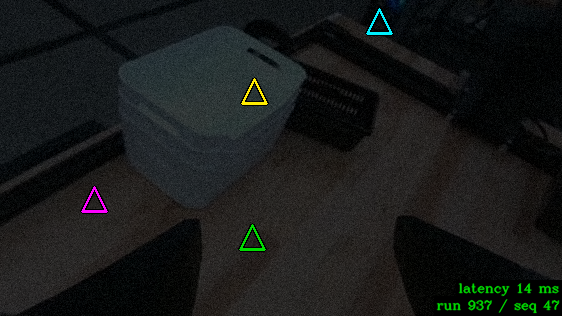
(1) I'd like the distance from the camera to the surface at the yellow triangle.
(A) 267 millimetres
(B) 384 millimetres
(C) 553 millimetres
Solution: C
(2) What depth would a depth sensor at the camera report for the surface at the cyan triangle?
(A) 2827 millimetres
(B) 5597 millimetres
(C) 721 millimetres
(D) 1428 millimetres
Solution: A
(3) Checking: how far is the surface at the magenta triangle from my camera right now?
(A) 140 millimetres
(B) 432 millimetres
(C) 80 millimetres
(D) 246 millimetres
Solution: B
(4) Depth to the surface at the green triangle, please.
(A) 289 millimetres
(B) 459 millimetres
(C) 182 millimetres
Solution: B
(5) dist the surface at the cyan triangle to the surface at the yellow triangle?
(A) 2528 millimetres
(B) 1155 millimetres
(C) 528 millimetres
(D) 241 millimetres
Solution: A
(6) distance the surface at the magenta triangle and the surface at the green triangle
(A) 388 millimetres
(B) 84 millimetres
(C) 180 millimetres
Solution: C
